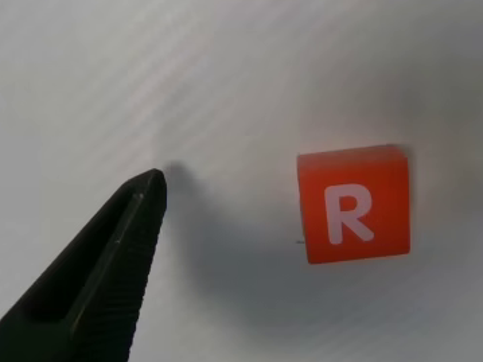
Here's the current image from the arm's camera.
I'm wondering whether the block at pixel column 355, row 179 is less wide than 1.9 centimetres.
No.
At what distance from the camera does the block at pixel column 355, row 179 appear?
0.114 metres.
